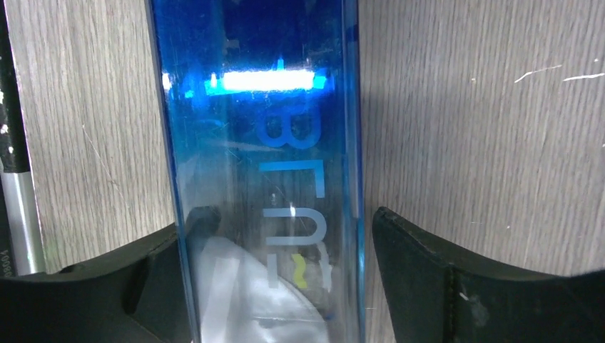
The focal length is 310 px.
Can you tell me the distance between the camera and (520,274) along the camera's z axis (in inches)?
2.71

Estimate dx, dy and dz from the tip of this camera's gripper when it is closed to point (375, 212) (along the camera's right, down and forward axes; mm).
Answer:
(41, 0, 2)

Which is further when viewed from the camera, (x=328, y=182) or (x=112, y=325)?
(x=328, y=182)

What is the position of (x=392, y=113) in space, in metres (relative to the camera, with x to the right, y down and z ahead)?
(0.044, -0.029, 0.144)

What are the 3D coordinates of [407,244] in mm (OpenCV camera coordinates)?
(37, 23, 103)

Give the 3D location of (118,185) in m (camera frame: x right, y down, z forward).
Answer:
(-0.092, 0.005, 0.156)

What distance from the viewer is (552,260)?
0.15 meters

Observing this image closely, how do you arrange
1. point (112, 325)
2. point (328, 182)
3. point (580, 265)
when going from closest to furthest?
point (112, 325) → point (328, 182) → point (580, 265)

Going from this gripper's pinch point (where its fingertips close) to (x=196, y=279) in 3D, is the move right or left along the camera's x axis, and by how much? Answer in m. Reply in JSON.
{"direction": "left", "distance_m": 0.030}

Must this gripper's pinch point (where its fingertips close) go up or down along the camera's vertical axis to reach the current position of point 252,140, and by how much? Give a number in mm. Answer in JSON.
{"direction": "up", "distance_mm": 28}

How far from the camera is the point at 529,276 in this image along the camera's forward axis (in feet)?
0.21

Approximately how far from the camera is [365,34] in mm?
138

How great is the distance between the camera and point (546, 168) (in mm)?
146

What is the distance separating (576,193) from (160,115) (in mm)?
205

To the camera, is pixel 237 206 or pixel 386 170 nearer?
pixel 237 206

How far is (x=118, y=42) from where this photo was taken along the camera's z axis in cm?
14.2

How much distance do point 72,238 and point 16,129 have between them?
0.06 metres

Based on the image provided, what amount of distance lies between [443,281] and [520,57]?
117mm

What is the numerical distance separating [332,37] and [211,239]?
6.8cm

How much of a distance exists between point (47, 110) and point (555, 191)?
0.825 feet

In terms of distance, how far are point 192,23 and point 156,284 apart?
0.07 m

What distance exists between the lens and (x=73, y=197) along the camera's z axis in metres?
0.16

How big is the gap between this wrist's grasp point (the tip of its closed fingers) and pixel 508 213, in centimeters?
10.7

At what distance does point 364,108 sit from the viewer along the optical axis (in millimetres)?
144

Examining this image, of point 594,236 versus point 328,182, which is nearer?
point 328,182

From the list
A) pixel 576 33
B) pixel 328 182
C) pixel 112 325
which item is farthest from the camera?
pixel 576 33

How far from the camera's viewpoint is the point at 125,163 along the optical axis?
15.4cm
